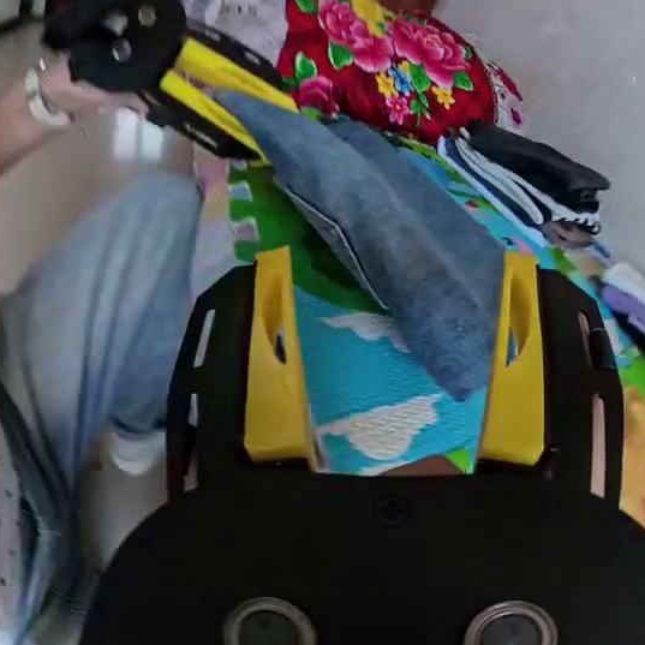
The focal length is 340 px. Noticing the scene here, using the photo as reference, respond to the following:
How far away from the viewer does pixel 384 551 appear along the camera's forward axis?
0.05 metres

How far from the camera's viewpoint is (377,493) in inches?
2.13

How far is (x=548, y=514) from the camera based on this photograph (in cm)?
4.4

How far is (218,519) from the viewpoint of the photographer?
55 millimetres

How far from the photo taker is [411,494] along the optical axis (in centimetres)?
5.3

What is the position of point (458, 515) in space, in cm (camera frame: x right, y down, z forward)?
(2.0, 3.3, 4.9)

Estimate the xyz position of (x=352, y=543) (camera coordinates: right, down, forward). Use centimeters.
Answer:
(0.3, 3.5, 4.9)

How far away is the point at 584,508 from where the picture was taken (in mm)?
43

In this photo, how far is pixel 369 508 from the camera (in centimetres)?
5.2

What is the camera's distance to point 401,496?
5.3cm

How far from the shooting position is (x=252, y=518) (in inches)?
2.14
